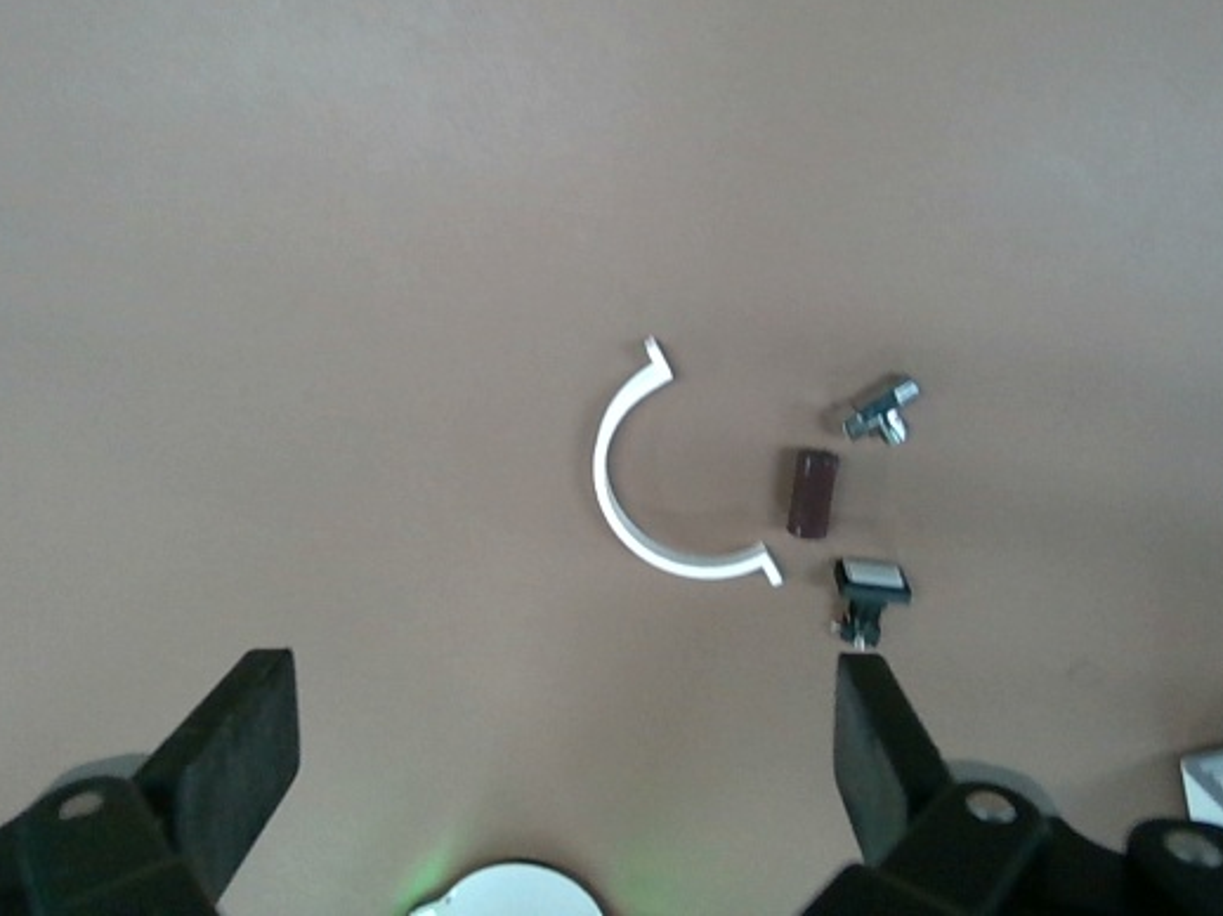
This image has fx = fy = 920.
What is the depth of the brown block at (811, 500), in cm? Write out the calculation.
Physical size ≈ 6.5 cm
Opposite edges: (808, 539), (817, 450)
Size in pixels = √((817 - 808)² + (539 - 450)²) = 89 px
Depth = focal length · physical size / size in pixels = 920 · 6.5 / 89 = 67.2 cm
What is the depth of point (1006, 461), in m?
0.66
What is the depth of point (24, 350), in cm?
67.4
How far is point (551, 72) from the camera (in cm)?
62.4
